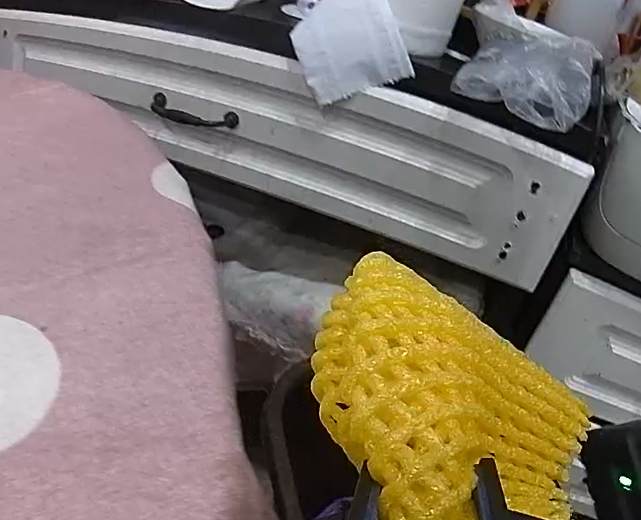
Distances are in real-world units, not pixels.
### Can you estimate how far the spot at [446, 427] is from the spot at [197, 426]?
Roughly 9.1 cm

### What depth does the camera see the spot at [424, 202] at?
Roughly 51.1 cm

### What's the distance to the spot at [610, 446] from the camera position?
Roughly 18.5 cm

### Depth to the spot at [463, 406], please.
Roughly 11.7 cm

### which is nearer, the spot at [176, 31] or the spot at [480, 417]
The spot at [480, 417]

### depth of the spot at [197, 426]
Roughly 17.0 cm

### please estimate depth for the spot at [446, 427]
Roughly 11.3 cm

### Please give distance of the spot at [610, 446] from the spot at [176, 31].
Roughly 54.9 cm

